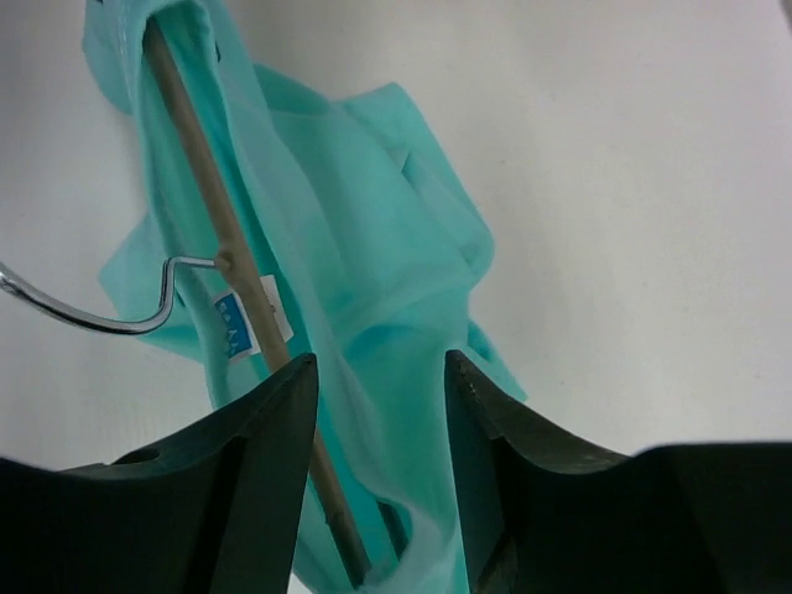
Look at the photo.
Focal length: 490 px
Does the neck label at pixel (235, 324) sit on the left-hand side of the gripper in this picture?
yes
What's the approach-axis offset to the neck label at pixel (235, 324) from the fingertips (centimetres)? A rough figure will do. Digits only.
2
